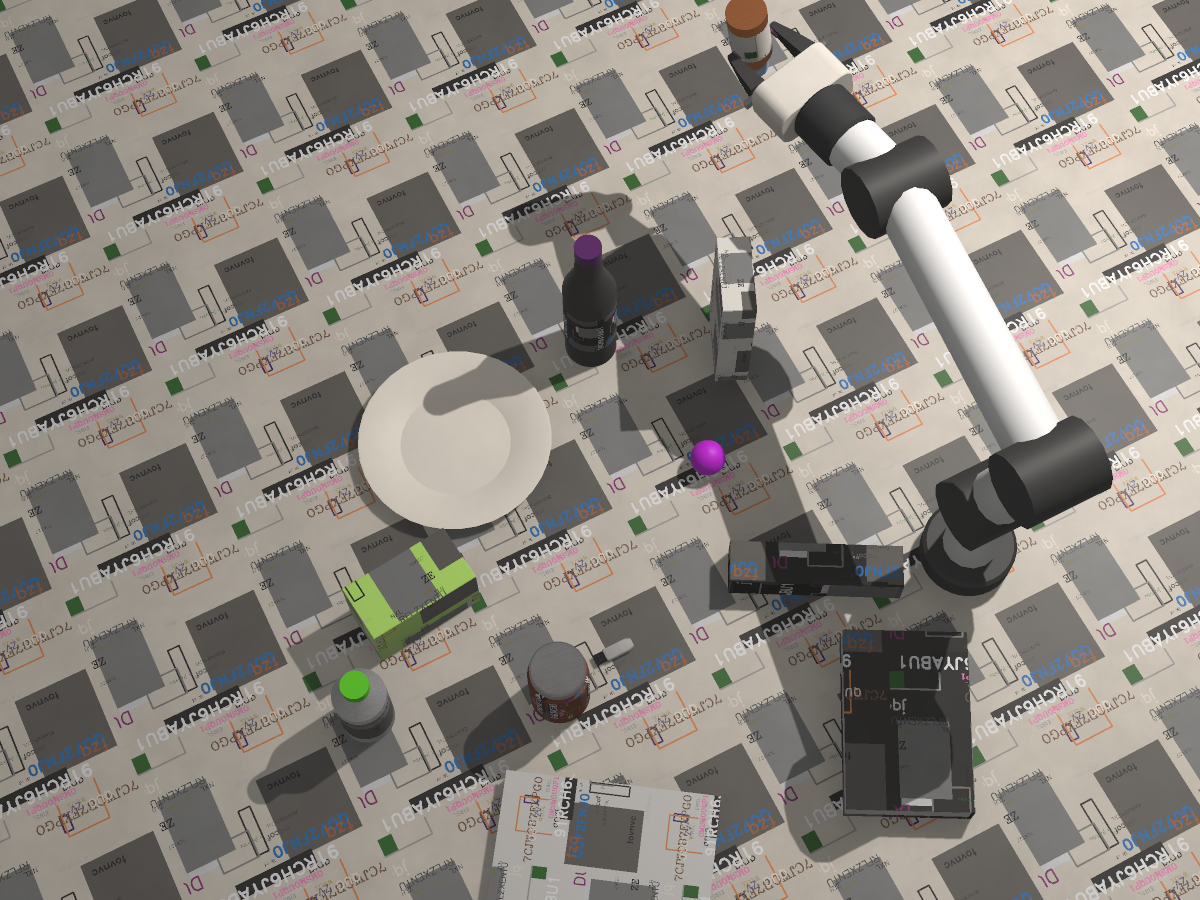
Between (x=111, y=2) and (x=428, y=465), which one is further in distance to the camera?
(x=111, y=2)

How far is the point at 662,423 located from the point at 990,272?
0.435 meters

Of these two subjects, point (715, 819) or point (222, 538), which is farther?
point (222, 538)

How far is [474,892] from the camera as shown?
78.84 inches

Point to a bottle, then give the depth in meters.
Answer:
[589,306], 2.103 meters

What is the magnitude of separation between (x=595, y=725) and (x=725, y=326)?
0.453 meters

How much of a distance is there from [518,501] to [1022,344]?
615 millimetres

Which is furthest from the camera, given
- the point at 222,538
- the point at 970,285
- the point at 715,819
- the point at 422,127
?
the point at 422,127

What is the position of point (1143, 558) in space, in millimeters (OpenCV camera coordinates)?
(602, 120, 2139)

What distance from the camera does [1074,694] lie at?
81.86 inches

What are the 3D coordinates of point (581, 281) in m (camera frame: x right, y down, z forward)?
(-0.020, -0.181, 2.078)

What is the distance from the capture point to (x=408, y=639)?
82.42 inches

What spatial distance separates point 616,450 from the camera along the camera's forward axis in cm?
219.6

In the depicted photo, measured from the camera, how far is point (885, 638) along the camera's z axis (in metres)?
2.074

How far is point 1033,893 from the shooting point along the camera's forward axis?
199.7cm

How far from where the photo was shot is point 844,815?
2.029 m

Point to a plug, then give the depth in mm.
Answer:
(613, 651), 2094 mm

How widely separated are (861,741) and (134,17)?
50.24 inches

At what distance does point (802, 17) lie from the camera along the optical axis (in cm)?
242.5
